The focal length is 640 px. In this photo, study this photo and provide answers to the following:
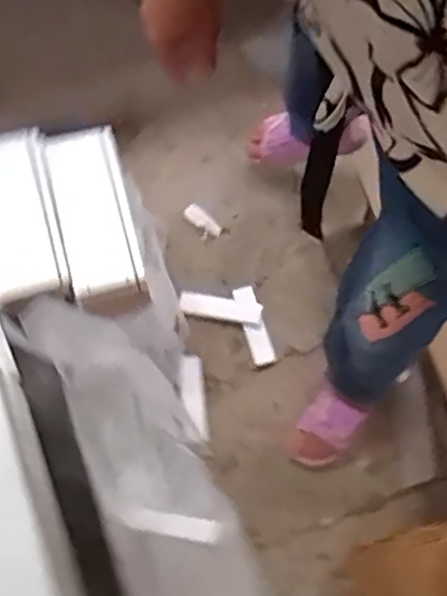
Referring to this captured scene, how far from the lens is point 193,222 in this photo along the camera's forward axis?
1.368 meters

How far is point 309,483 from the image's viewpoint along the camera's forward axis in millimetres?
1139

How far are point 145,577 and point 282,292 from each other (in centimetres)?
59.9

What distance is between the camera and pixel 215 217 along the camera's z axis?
4.658ft

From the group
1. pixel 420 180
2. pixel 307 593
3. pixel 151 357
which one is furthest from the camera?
pixel 151 357

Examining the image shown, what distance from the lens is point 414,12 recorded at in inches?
10.89

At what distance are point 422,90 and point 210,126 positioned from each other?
1.197 meters

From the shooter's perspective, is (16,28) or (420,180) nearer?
(420,180)

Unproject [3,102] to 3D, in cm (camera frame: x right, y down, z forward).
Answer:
(-49.6, -43.3, 152.6)

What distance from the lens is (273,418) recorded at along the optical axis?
3.898 ft

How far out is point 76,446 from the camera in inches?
42.10

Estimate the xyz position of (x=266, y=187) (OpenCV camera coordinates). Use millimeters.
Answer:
(88, -221, 1356)

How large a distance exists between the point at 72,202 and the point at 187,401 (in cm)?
40.5

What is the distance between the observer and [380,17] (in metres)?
0.288

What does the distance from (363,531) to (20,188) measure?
2.770 feet

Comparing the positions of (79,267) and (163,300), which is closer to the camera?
(79,267)

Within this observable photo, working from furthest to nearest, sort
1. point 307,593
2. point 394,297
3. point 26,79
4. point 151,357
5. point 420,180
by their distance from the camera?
point 26,79 > point 151,357 > point 307,593 > point 394,297 > point 420,180

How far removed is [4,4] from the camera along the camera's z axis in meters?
1.641

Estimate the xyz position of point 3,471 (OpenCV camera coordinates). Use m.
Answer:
(-0.355, 0.280, 1.008)

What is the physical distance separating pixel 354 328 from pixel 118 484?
495 mm

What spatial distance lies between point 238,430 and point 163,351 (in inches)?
8.04

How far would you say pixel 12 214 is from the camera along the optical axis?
3.665 ft

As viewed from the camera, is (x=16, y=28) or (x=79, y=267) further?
(x=16, y=28)
